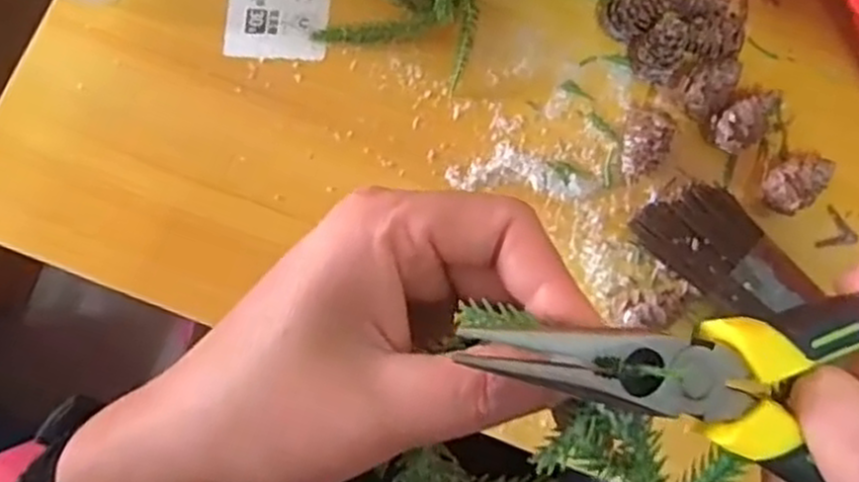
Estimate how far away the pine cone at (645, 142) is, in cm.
35.4
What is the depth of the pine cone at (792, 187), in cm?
35.4
